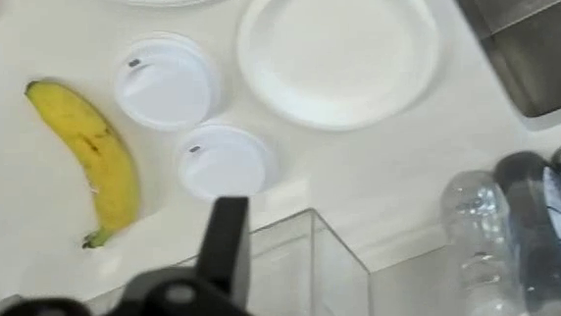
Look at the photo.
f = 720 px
What's the distance to the smaller white plate @ (339, 44) from the camera position? Measure in m. No need to be exact.
Answer:
0.54m
Give me the depth of the yellow banana @ (92, 158). Measure in m. No need to be exact.
Answer:
0.60m
Please compare the spot at (63, 83) and the spot at (55, 229) and say which is nearer to the camera.
Answer:
the spot at (63, 83)
How far away from the viewer does the spot at (97, 294) sit? Measure in m. No need to be exact.
Answer:
0.76m
Which is closer to the camera if you compare the spot at (534, 279) and the spot at (269, 237)?
Answer:
the spot at (534, 279)
How far is the spot at (252, 160) from me, looking through this camera? Measure in m. No need to be exact.
Answer:
0.61m
i need the depth for the spot at (325, 111)
Measure in m. No need to be exact.
Answer:
0.58m
